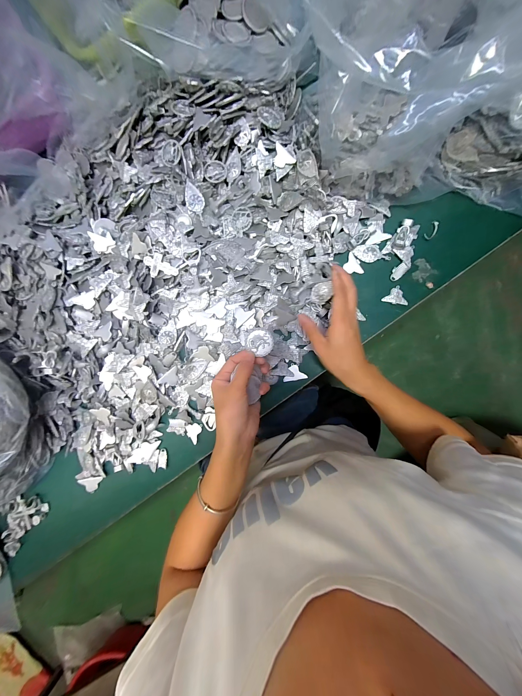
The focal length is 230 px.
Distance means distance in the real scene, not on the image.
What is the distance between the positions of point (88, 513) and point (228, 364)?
354 millimetres

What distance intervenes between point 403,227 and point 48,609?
2.077 metres

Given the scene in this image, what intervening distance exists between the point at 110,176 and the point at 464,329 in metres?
1.311

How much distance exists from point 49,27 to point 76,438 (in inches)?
24.14

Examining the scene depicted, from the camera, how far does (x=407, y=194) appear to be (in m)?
0.337

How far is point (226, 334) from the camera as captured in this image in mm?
355

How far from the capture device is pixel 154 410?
14.52 inches

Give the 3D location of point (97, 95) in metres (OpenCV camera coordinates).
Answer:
(-0.245, -0.378, 0.348)

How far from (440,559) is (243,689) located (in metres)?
0.152

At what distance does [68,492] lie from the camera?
1.297ft

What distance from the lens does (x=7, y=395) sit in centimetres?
31.2

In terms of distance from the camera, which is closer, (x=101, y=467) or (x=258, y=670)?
(x=258, y=670)

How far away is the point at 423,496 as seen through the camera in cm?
19.4

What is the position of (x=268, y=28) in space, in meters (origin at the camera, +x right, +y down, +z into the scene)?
(0.011, -0.450, 0.327)

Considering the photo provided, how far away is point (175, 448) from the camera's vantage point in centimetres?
37.8

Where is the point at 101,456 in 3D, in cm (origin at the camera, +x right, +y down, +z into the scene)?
(-26.2, 17.8, 38.3)

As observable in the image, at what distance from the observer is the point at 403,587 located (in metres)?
0.157

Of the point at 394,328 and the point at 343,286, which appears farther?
the point at 394,328

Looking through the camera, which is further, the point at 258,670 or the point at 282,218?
the point at 282,218

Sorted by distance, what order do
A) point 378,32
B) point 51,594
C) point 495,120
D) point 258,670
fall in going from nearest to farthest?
point 258,670 → point 495,120 → point 378,32 → point 51,594

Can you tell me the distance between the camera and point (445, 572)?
6.02 inches

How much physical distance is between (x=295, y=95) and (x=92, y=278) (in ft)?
1.320

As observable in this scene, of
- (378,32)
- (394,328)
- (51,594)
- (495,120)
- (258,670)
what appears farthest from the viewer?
(51,594)
